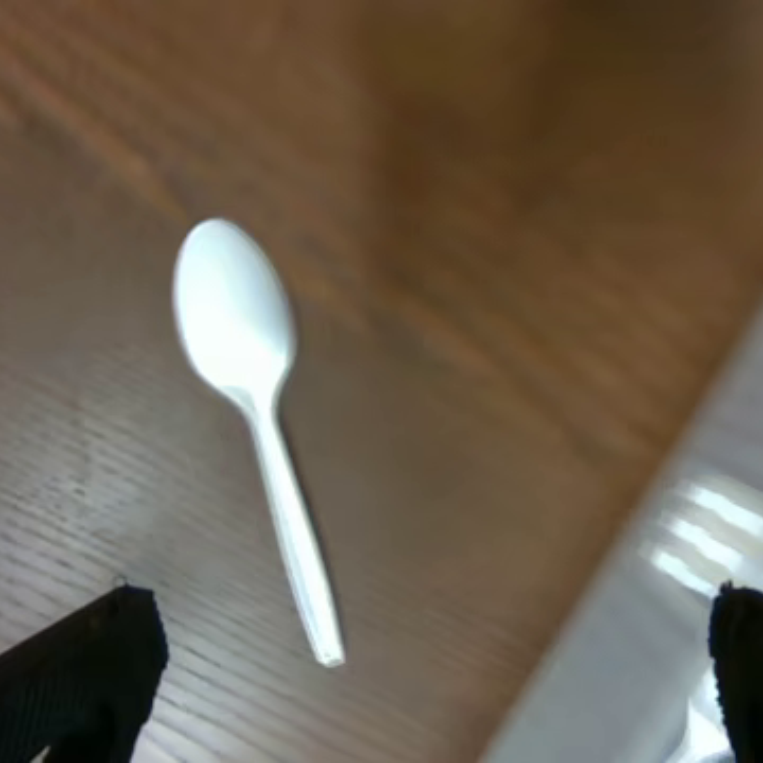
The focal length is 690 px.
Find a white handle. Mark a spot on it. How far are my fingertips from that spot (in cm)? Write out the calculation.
Where the fingertips would meet: pixel (422, 626), depth ≈ 9.5 cm
White handle: pixel (299, 547), depth ≈ 25.6 cm
Forward = object depth - fingertip depth = 25.6 - 9.5 = 16.1 cm
Right of the fingertips ≈ -4.7 cm
Down from the fingertips ≈ 2.8 cm
Straight-line distance = √(forward² + right² + down²) = √(16.1² + (-4.7)² + 2.8²) = 17.0 cm
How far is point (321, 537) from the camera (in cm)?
25.7
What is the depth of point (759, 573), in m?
0.290
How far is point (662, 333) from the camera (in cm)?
26.8
